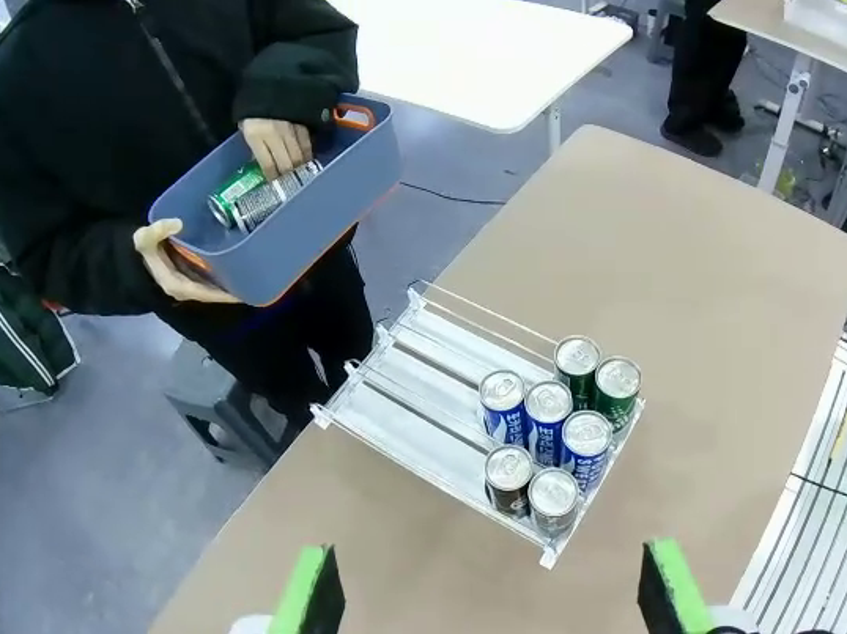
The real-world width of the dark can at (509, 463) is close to 4.7cm.
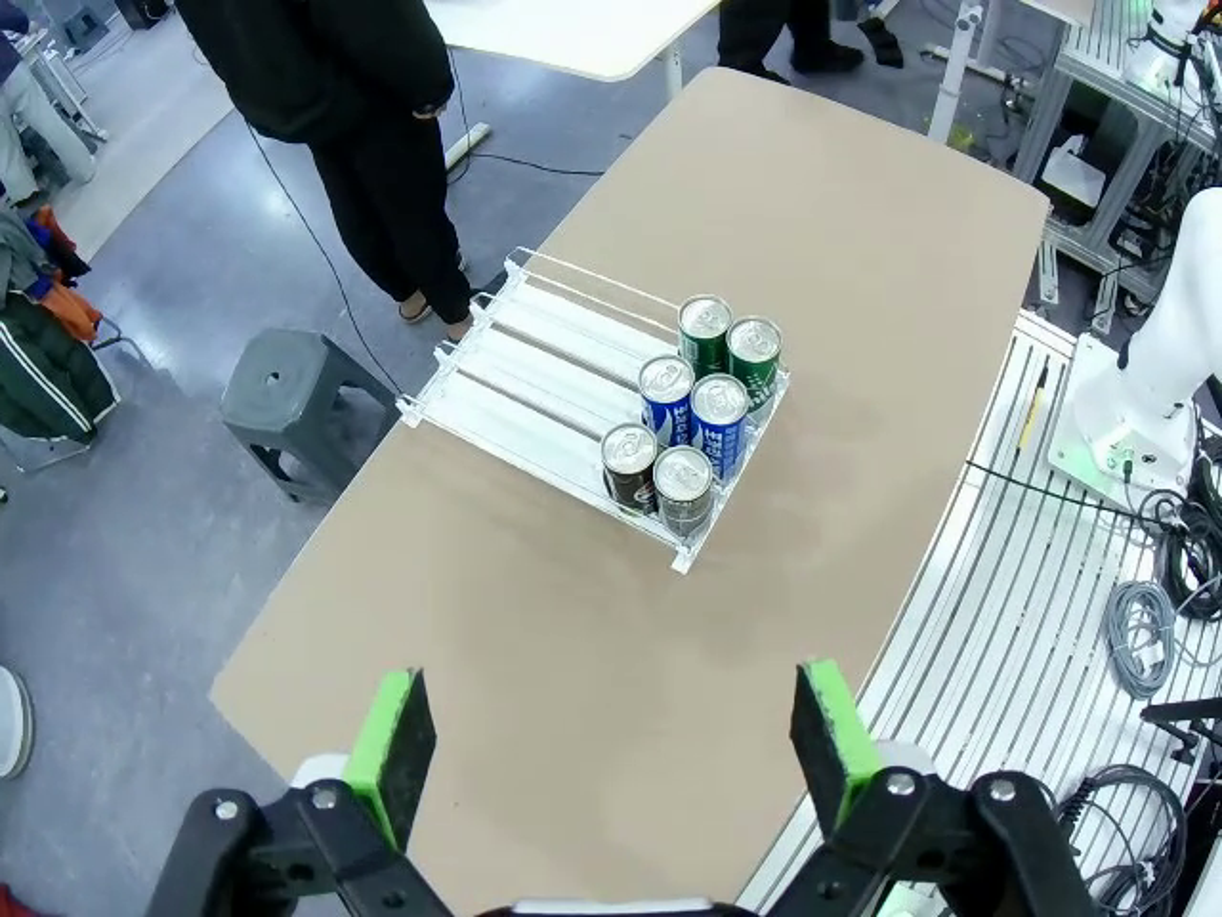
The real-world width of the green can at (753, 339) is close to 4.5cm.
